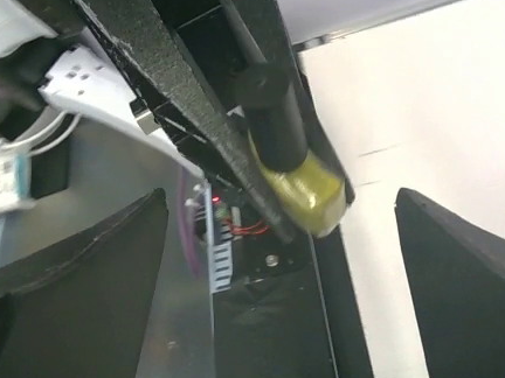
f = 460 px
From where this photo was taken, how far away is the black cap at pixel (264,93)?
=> The depth is 4.5 in.
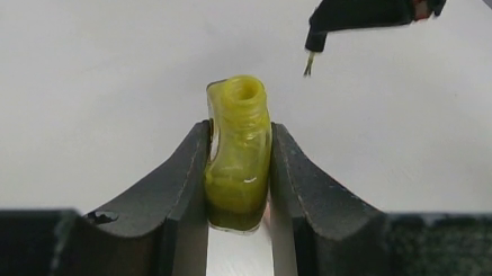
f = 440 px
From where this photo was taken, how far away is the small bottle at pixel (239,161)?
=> The depth is 4.6 in.
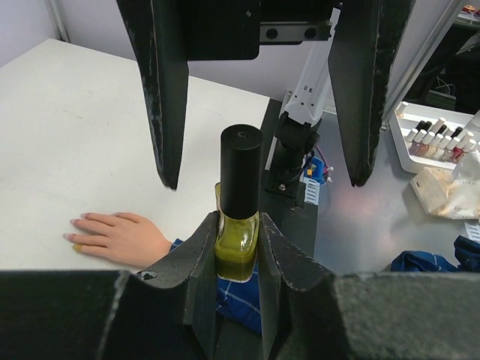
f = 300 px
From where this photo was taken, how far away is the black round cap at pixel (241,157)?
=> The depth is 3.8 in.
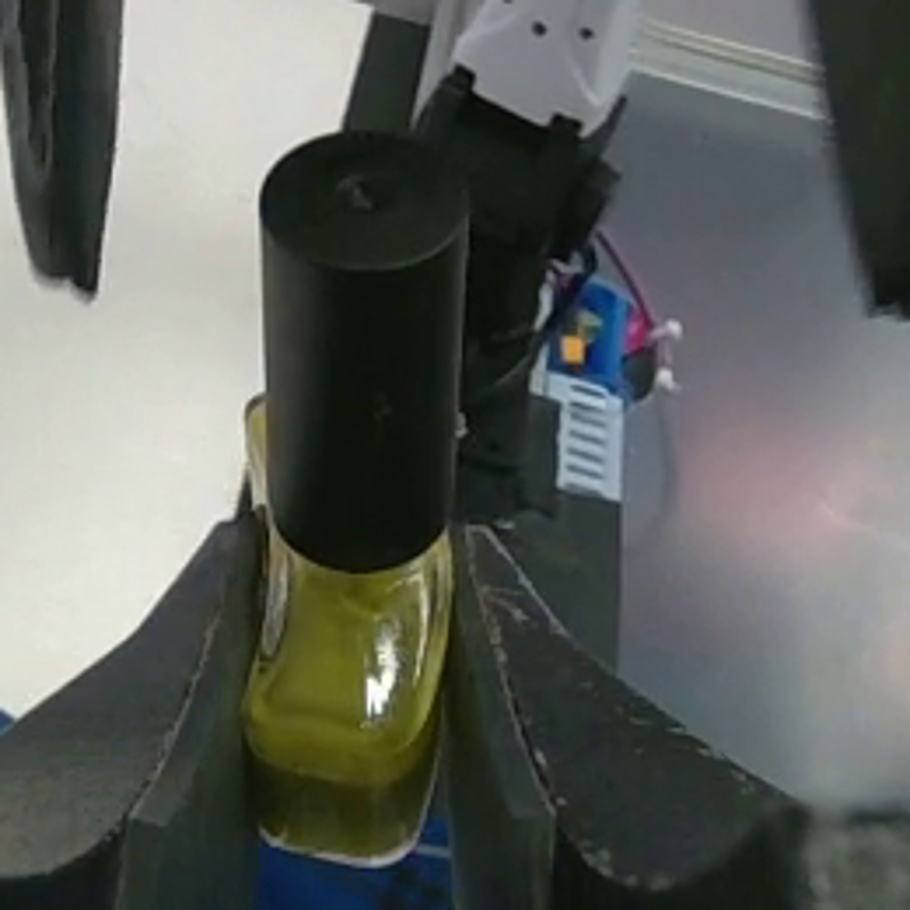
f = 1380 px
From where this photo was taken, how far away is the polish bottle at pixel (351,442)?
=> The depth is 4.3 in.
